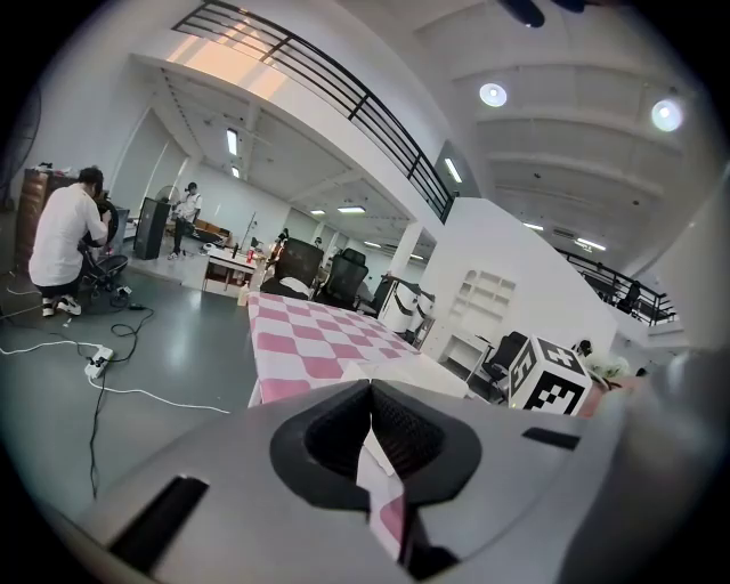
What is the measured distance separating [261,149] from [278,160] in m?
0.430

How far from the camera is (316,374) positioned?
0.983ft

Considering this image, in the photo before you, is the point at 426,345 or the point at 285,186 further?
the point at 285,186

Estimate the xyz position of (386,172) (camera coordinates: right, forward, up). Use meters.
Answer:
(0.283, 2.407, 1.938)

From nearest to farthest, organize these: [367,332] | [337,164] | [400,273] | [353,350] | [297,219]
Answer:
1. [353,350]
2. [367,332]
3. [337,164]
4. [400,273]
5. [297,219]

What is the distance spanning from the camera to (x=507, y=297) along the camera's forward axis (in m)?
2.626

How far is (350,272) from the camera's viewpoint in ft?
7.579

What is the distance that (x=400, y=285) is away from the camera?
2737 millimetres

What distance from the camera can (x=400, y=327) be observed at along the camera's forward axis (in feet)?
9.424

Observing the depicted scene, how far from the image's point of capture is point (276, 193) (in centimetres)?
467.6

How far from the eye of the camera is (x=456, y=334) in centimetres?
275.7

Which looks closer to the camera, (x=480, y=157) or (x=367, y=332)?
(x=367, y=332)

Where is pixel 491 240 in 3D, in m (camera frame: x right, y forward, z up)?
(2.480, 2.990, 1.108)

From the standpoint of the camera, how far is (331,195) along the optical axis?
4.036 m

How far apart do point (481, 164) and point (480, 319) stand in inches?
181.82

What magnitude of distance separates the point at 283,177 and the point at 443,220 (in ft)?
13.680

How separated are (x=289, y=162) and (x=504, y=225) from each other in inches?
182.14

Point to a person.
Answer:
(65, 238)
